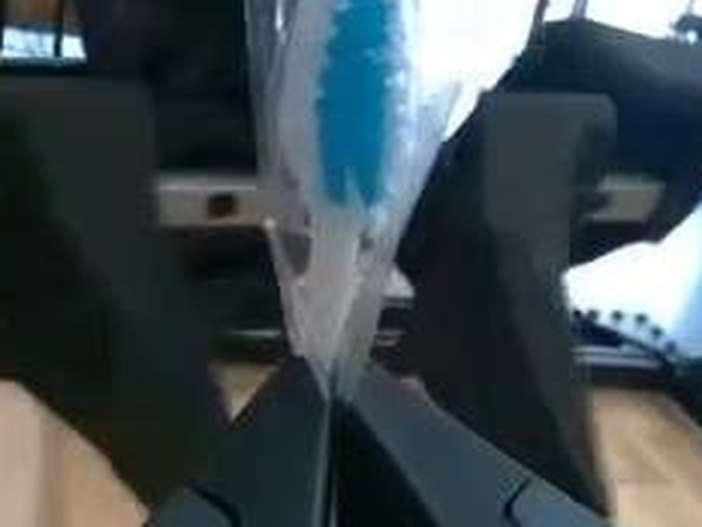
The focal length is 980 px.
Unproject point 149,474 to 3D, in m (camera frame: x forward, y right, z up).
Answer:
(0.135, -0.028, -0.029)

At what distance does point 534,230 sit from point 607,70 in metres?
0.046

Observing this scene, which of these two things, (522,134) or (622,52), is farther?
(622,52)

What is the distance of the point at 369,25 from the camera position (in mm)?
106

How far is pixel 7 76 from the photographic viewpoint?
0.497 feet

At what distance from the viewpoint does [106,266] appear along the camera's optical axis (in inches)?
5.41

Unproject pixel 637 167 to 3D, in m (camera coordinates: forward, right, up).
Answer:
(0.204, 0.057, 0.020)

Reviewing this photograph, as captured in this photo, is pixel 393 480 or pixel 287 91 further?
pixel 287 91

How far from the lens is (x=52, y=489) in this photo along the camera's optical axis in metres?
0.453

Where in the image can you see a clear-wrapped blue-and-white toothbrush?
(341, 40)

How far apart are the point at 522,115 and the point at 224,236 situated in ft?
0.193

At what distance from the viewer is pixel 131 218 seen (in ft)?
0.469

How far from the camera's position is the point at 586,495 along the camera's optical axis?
0.136 m

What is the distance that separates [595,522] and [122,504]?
0.415 m

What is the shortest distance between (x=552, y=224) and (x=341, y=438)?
0.086 meters

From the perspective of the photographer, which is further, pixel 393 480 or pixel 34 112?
pixel 34 112

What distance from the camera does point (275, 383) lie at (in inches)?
3.83

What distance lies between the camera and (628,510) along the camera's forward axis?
55.3 cm
